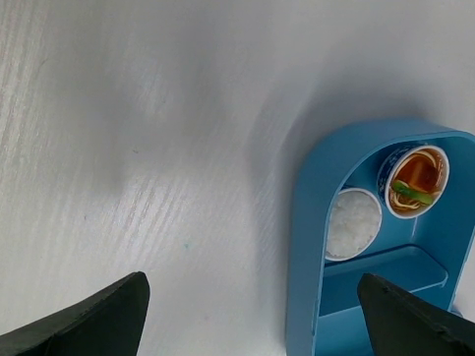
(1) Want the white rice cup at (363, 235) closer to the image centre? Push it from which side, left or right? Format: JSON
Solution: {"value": "right"}
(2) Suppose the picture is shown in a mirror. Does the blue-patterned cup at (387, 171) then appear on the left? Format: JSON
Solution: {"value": "yes"}
